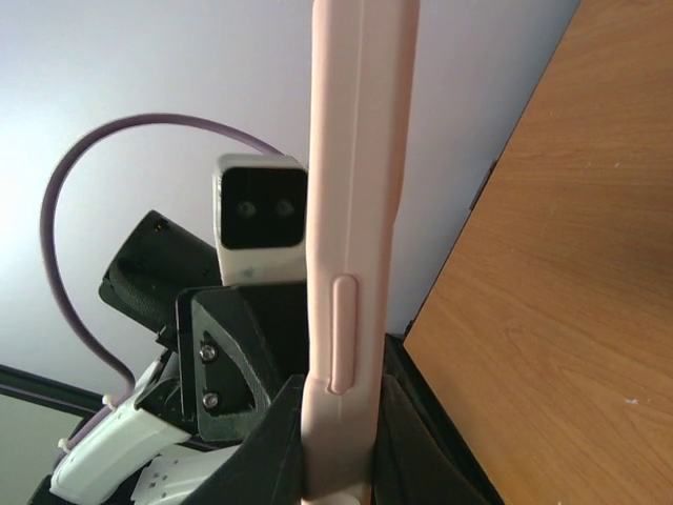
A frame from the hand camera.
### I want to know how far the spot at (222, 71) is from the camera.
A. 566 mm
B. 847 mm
A

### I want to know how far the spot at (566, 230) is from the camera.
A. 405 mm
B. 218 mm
A

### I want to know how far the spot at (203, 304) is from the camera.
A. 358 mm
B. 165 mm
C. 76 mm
B

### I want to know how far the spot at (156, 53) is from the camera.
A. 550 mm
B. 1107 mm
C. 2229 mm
A

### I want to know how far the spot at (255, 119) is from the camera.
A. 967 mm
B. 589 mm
B

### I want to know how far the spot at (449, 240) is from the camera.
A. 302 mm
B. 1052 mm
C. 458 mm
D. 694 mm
D

